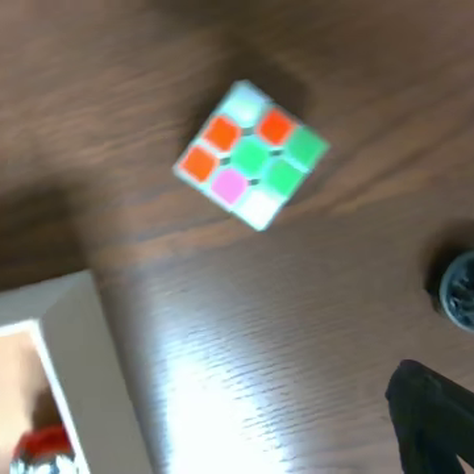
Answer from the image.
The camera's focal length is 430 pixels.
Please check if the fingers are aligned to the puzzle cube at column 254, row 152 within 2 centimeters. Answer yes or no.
no
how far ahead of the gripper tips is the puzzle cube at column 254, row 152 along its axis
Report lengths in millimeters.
142
